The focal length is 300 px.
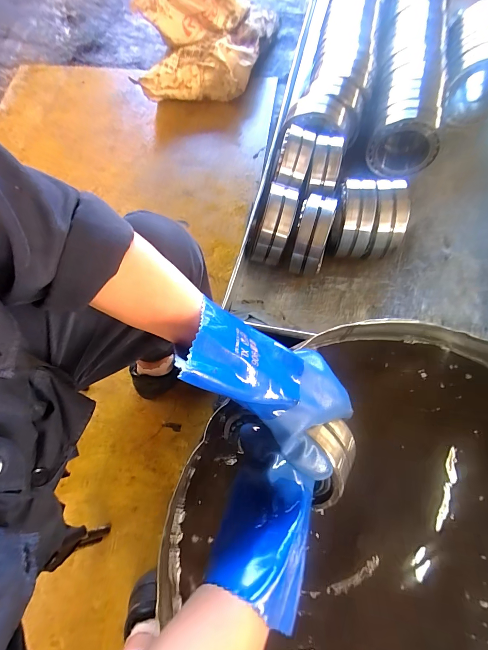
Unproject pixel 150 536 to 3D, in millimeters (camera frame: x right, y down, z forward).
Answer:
(-194, 443, 635)

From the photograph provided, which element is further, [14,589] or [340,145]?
[340,145]

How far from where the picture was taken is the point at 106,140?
1.031 m

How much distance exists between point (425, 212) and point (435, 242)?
7.9 centimetres

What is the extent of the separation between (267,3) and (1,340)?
1638 millimetres

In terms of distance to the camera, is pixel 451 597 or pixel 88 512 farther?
pixel 88 512

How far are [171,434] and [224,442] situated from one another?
34.2cm

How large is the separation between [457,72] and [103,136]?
1.045 metres

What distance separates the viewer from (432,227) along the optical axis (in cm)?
73.4

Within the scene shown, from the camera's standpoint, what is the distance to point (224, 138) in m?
1.034

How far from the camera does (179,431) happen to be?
72.1 centimetres

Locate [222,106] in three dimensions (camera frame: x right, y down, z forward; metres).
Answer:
(-0.075, -0.768, 1.070)

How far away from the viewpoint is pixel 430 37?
2.448 ft

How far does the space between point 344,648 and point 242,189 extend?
0.981 metres

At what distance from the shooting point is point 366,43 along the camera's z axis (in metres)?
0.745

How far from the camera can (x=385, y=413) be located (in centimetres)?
43.7

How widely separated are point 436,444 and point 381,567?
16.9 cm

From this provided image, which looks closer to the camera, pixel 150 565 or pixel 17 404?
pixel 17 404

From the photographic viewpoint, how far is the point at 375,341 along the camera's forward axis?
468 millimetres

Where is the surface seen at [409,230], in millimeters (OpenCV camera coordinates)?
(395, -225, 725)

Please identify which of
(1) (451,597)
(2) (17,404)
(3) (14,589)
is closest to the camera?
(3) (14,589)

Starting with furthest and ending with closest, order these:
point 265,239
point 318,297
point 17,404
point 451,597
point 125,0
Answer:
point 125,0, point 318,297, point 265,239, point 451,597, point 17,404

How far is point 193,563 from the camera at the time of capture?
15.15 inches
